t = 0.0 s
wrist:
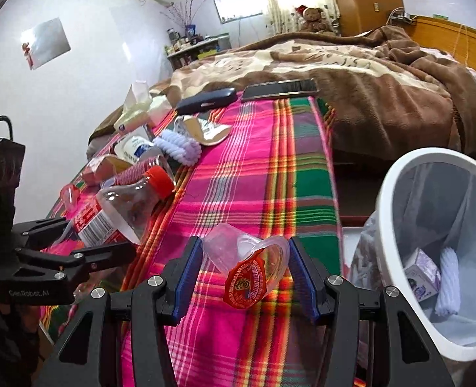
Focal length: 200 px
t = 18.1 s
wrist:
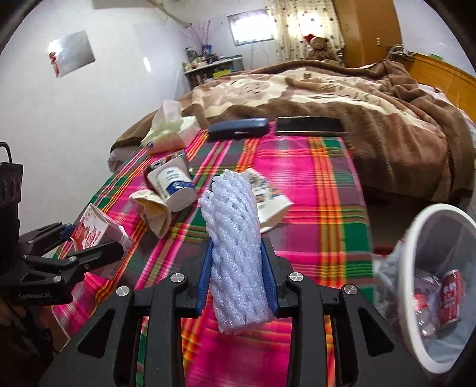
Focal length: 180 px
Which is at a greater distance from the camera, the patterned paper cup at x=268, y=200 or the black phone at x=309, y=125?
black phone

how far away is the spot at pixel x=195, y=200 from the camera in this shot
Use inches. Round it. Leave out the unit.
11

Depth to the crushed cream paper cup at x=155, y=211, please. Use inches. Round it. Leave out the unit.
9

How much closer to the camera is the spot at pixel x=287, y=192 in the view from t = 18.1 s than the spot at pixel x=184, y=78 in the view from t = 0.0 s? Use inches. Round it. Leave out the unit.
25

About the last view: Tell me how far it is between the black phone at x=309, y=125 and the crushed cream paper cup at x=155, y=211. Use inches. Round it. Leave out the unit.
13

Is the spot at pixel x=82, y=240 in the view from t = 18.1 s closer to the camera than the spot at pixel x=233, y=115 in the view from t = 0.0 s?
yes

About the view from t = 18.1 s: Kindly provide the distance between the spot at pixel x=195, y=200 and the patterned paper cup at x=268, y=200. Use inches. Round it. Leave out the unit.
4

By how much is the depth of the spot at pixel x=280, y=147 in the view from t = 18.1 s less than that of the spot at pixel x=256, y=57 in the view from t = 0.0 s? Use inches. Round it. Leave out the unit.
28

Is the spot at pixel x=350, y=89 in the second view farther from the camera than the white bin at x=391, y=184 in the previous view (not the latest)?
yes

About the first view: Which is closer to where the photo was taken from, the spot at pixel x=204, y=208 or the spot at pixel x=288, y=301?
spot at pixel x=288, y=301

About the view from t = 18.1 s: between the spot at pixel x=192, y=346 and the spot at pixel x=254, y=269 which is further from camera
spot at pixel x=192, y=346

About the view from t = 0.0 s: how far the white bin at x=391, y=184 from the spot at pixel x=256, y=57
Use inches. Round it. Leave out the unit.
47

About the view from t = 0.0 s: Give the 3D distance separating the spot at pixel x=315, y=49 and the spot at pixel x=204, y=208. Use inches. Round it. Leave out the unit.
46

